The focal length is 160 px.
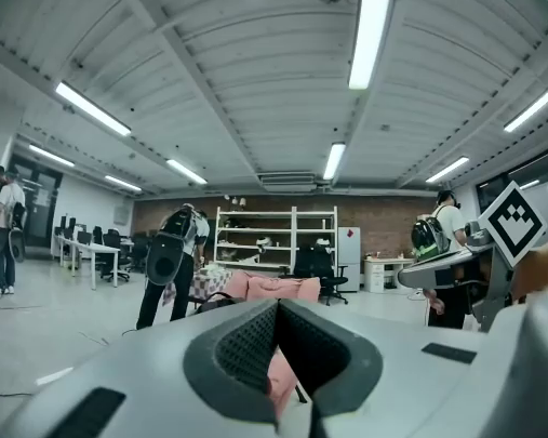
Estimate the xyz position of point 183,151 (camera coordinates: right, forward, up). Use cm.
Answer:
(-193.2, 310.0, 142.7)

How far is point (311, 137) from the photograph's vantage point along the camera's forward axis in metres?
2.654

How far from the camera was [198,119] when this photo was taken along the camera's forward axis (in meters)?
2.194

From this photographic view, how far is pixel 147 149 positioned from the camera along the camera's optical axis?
2.798 metres

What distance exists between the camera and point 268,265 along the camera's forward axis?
3.746 m

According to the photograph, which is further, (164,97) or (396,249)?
(396,249)

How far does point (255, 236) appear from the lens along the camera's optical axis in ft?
14.521

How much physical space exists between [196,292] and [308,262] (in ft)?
7.557

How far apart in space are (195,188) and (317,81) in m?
4.642

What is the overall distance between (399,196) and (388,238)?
1364mm

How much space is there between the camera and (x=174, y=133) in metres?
2.475

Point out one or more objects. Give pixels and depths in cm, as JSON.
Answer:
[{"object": "pink chair", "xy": [274, 289], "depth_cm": 101.5}]

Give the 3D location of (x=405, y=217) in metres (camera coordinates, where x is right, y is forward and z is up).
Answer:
(3.866, 4.043, 0.033)

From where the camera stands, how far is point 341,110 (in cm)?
195.8

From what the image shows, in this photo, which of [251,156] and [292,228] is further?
[292,228]

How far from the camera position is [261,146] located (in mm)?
3013

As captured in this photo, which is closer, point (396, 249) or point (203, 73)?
point (203, 73)

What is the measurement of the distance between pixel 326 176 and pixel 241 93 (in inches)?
89.92
